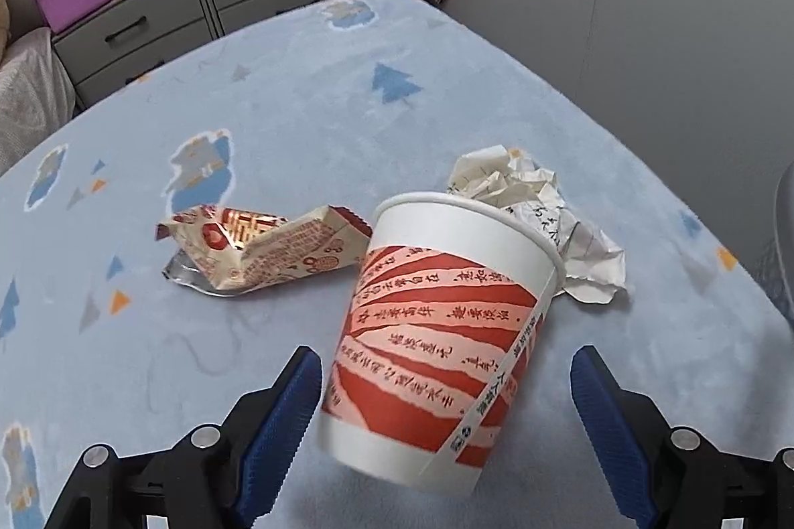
The snack wrapper at x=233, y=250 and the red-and-white paper cup: which is further from the camera?
a: the snack wrapper
b: the red-and-white paper cup
a
Does the red-and-white paper cup have a width larger than 4 cm?
a: No
b: Yes
b
